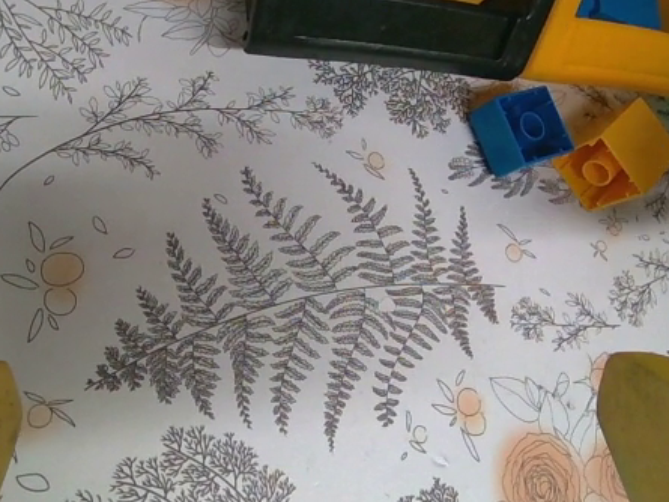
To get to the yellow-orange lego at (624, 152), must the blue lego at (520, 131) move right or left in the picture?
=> right
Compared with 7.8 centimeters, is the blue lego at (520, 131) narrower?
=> yes
